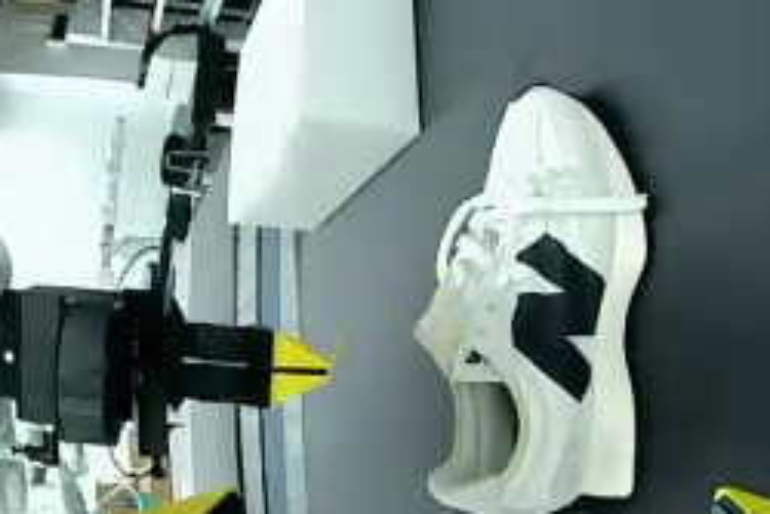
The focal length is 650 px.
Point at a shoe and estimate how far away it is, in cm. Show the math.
Location: (540, 260)
Edge pixels: (434, 298), (627, 308)
Span in pixels = √((627 − 434)² + (308 − 298)²) = 193 px
Physical span ≈ 12.1 cm
Distance = focal length × physical span ÷ span in pixels = 650 × 12.1 ÷ 193 = 40.8 cm
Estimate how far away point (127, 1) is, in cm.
430.2
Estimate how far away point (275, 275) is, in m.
1.266
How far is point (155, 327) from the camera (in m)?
0.312
